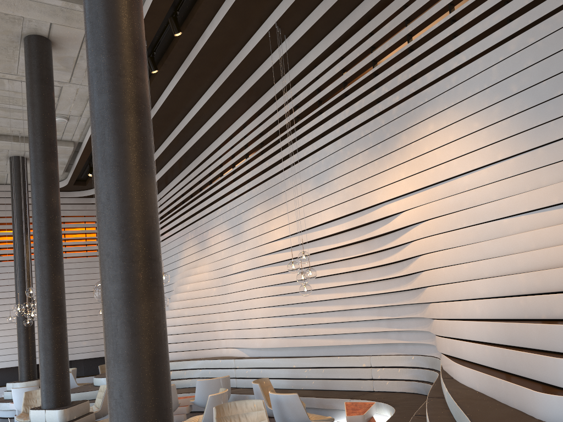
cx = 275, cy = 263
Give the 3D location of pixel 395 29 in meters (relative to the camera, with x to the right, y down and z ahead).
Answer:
(1.42, -2.78, 5.76)

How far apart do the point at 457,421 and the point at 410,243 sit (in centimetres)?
253

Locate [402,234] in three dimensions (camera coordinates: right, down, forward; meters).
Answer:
(1.51, -0.34, 5.75)

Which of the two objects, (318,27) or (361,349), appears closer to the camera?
(318,27)

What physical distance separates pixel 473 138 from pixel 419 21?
1615 mm

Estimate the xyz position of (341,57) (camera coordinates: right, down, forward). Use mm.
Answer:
(898, -2810, 6609)

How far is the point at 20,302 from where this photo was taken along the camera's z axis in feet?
36.7

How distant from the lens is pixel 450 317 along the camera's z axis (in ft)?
16.0

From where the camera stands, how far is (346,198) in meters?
6.46

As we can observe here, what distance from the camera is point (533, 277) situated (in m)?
3.75

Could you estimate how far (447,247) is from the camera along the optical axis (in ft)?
16.6

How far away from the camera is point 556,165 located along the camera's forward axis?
4.09 meters

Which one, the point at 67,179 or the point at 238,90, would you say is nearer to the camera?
the point at 238,90

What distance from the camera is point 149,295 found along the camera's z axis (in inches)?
113

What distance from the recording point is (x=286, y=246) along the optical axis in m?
7.83

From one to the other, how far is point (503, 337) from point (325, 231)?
3.59 meters

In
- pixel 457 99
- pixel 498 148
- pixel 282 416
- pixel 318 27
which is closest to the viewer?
pixel 498 148

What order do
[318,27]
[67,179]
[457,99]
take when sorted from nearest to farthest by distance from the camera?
[457,99] → [318,27] → [67,179]

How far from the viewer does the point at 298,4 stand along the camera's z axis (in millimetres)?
6256

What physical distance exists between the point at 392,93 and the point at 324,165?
56.2 inches

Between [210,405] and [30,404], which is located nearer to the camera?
[210,405]

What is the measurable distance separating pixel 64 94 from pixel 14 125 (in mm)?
1870

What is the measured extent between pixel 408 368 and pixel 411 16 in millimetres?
4506
